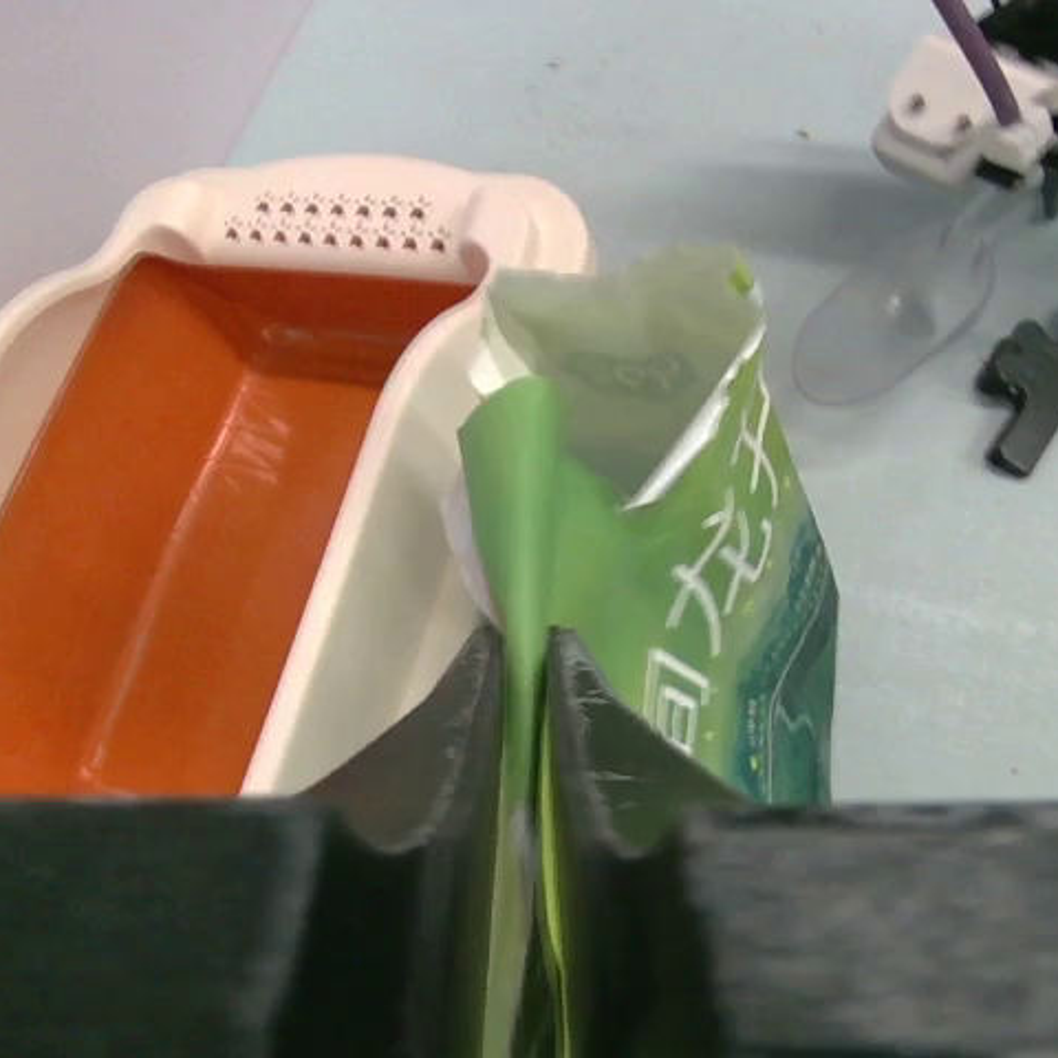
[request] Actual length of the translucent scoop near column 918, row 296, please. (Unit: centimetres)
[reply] 15.8cm
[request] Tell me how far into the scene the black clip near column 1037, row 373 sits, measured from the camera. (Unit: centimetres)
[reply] 41.1cm
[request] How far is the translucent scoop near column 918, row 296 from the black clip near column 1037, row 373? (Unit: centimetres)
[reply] 7.7cm
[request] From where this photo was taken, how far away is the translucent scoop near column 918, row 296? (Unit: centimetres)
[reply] 45.7cm
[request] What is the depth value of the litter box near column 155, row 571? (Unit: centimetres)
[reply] 52.1cm
